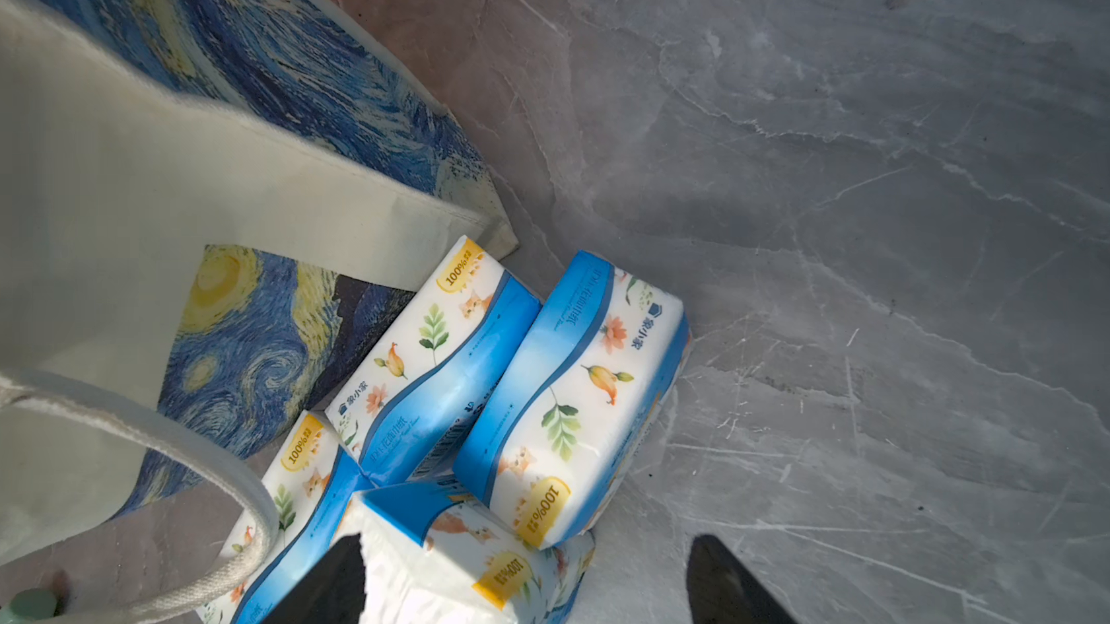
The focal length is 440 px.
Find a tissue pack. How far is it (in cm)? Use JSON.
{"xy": [560, 430], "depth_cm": 21.7}
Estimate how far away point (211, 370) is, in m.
0.231
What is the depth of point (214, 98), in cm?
17.5
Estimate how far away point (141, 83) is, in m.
0.148
